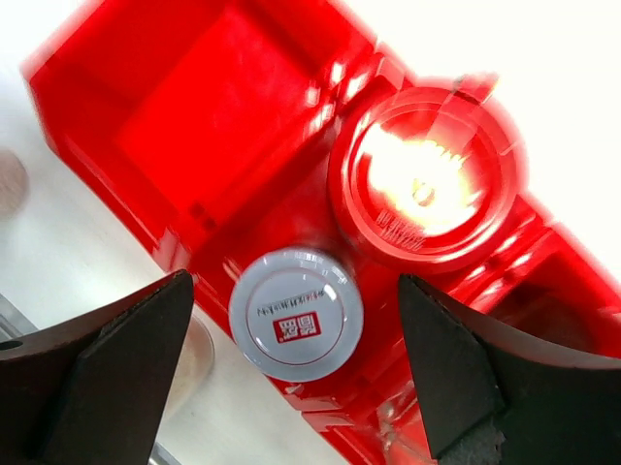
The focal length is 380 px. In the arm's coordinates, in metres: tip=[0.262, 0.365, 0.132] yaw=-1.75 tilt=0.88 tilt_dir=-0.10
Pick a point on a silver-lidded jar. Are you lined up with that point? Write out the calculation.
Silver-lidded jar: pixel (296, 315)
Going straight down, the gripper lands at: (300, 275)
Offset right in the image ~ -0.002 m
Offset up in the image ~ -0.018 m
Image right, in the arm's axes = (cos(yaw), sin(yaw)) = (cos(-1.75), sin(-1.75)) = (-0.178, -0.984)
Image up, in the arm's axes = (-sin(yaw), cos(yaw)) = (0.984, -0.178)
Move = offset right * image right + offset up * image up = -0.002 * (-0.178, -0.984) + (-0.018) * (0.984, -0.178) = (-0.017, 0.005) m
New position = tip + move = (0.262, 0.365) + (-0.017, 0.005) = (0.245, 0.370) m
Distance to move = sqrt((-0.017)**2 + 0.005**2) = 0.018 m
Lined up (within 0.02 m)? 0.018 < 0.02, so yes
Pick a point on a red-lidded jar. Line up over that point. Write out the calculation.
Red-lidded jar: pixel (424, 179)
Going straight down, the gripper lands at: (300, 275)
Offset right in the image ~ 0.044 m
Offset up in the image ~ 0.035 m
Image right, in the arm's axes = (cos(yaw), sin(yaw)) = (cos(-1.75), sin(-1.75)) = (-0.178, -0.984)
Image up, in the arm's axes = (-sin(yaw), cos(yaw)) = (0.984, -0.178)
Move = offset right * image right + offset up * image up = 0.044 * (-0.178, -0.984) + 0.035 * (0.984, -0.178) = (0.027, -0.050) m
New position = tip + move = (0.262, 0.365) + (0.027, -0.050) = (0.289, 0.315) m
Distance to move = sqrt(0.027**2 + (-0.050)**2) = 0.057 m
Lined up to begin with (within 0.02 m)? 0.057 >= 0.02, so no
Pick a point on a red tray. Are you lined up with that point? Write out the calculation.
Red tray: pixel (194, 107)
Going straight down, the gripper lands at: (300, 275)
Offset right in the image ~ -0.085 m
Offset up in the image ~ 0.106 m
Image right, in the arm's axes = (cos(yaw), sin(yaw)) = (cos(-1.75), sin(-1.75)) = (-0.178, -0.984)
Image up, in the arm's axes = (-sin(yaw), cos(yaw)) = (0.984, -0.178)
Move = offset right * image right + offset up * image up = -0.085 * (-0.178, -0.984) + 0.106 * (0.984, -0.178) = (0.119, 0.065) m
New position = tip + move = (0.262, 0.365) + (0.119, 0.065) = (0.381, 0.430) m
Distance to move = sqrt(0.119**2 + 0.065**2) = 0.136 m
Lined up (within 0.02 m)? 0.136 >= 0.02, so no
